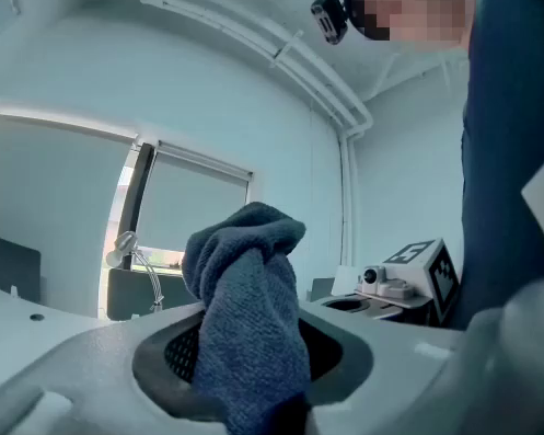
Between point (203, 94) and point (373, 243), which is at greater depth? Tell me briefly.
The farther one is point (373, 243).
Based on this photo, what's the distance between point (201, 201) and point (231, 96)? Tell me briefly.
I'd say 83.3 cm.
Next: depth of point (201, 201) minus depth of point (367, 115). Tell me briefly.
About -63.4 cm.
